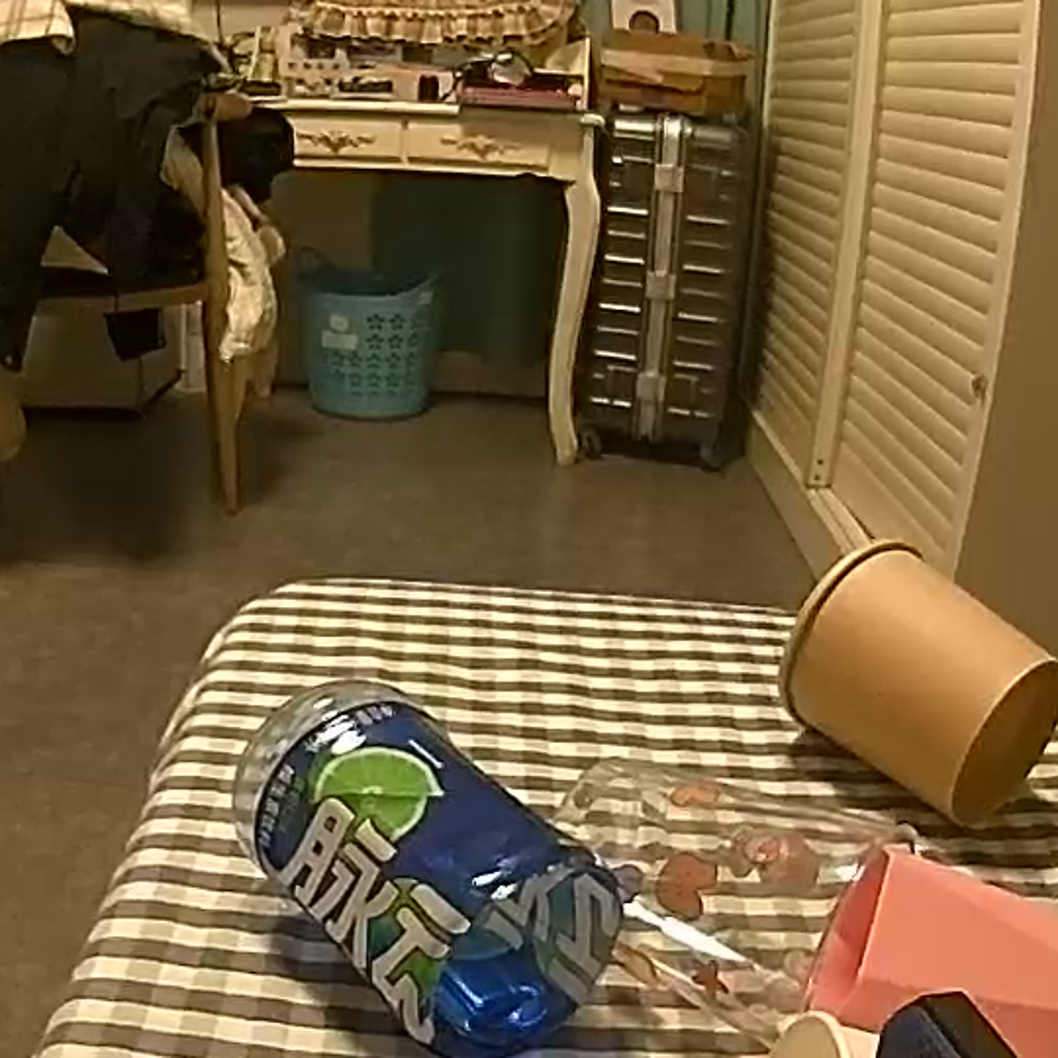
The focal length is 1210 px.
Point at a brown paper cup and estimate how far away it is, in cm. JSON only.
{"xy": [906, 671], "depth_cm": 41.6}
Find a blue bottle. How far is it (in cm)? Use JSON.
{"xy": [471, 910], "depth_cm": 28.8}
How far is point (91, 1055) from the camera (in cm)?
31.3
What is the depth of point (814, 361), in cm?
205.2
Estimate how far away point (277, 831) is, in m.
0.347
